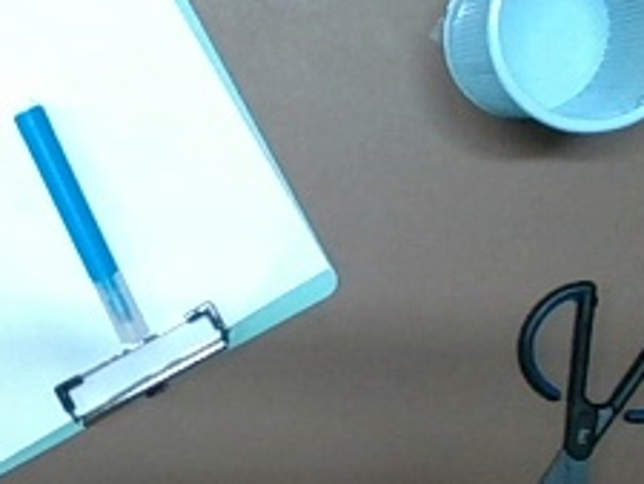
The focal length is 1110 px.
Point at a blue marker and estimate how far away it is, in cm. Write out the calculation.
Location: (87, 239)
Endpoints: (27, 110), (137, 343)
Span in pixels = √((137 - 27)² + (343 - 110)²) = 258 px
True span ≈ 13.0 cm
Depth = focal length × true span / span in pixels = 1110 × 13.0 / 258 = 55.9 cm
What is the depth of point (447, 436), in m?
0.59
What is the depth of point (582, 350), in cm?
57.5
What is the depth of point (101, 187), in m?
0.57
